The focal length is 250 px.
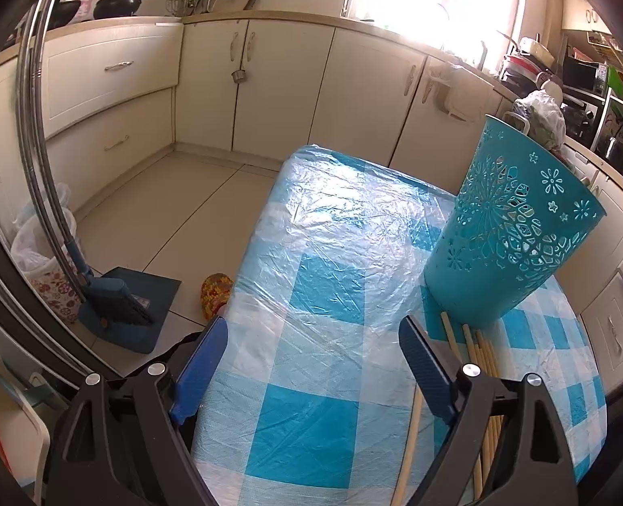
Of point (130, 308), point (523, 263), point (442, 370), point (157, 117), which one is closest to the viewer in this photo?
point (442, 370)

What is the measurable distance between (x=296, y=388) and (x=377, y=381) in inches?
2.05

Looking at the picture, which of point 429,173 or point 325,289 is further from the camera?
point 429,173

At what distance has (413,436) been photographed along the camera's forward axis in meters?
0.110

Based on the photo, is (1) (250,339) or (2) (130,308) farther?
(2) (130,308)

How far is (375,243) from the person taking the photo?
0.777ft

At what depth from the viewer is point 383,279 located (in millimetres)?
205

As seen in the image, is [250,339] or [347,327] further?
[347,327]

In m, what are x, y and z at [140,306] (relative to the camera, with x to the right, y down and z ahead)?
(-0.313, 0.099, 0.368)

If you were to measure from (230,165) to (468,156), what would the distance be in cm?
112.2

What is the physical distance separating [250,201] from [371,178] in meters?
0.715

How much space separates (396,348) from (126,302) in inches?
16.84

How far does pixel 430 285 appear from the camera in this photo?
20.6 centimetres

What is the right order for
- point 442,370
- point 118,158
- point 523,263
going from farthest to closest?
point 118,158 → point 523,263 → point 442,370

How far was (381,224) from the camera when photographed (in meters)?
0.262

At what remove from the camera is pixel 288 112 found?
3.082 feet

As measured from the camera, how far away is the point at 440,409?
6.4 centimetres

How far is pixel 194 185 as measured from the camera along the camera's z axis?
971mm

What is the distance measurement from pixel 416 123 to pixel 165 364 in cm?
107.1

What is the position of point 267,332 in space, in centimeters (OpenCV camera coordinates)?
(-2.8, 5.0, 14.8)

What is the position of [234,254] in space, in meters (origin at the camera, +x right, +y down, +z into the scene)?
(-0.244, 0.005, 0.757)

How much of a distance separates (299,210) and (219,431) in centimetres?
20.4

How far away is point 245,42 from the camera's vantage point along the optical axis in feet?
2.401
